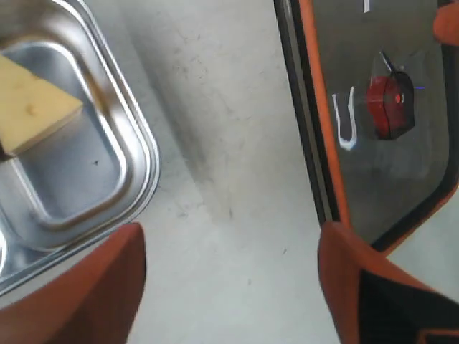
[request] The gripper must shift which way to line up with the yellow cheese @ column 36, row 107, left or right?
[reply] Left
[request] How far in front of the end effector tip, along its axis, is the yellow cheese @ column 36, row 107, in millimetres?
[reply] 107mm
